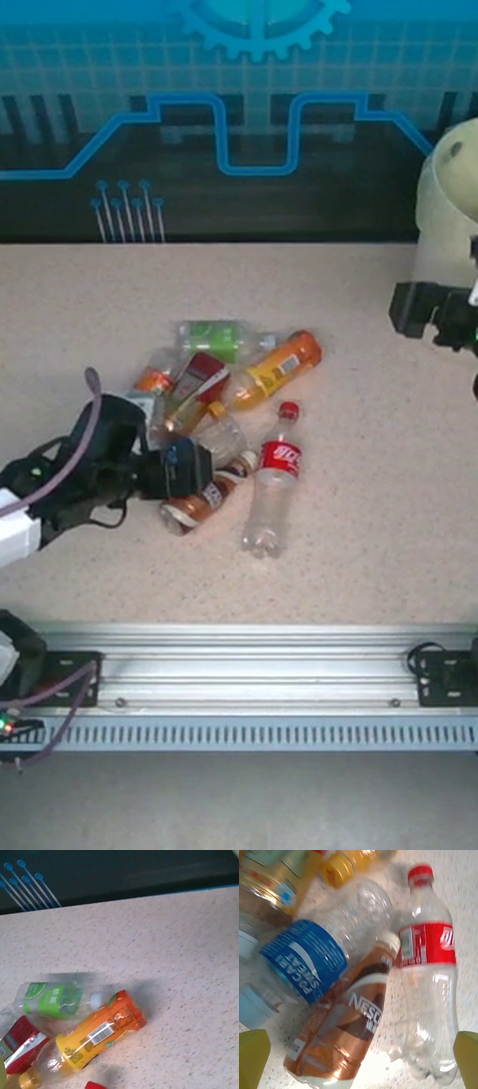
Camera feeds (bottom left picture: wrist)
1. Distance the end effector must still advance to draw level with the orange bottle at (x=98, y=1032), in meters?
The orange bottle at (x=98, y=1032) lies ahead of the gripper tips, along the gripper axis, by 0.235 meters.
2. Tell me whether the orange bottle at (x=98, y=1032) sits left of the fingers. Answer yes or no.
yes
